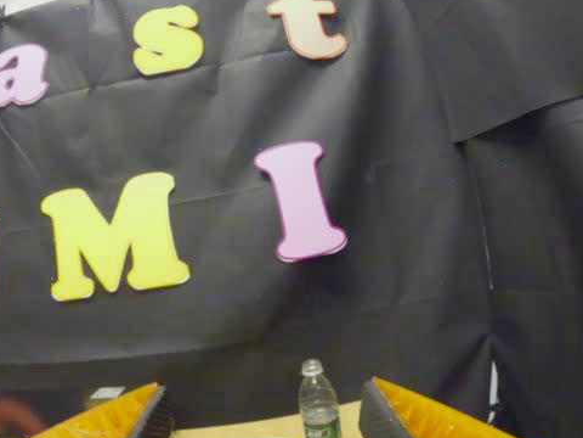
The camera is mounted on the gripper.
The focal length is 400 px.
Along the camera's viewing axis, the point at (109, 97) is 36 inches out.
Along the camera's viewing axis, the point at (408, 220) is 36 inches out.
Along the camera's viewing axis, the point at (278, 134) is 37 inches out.
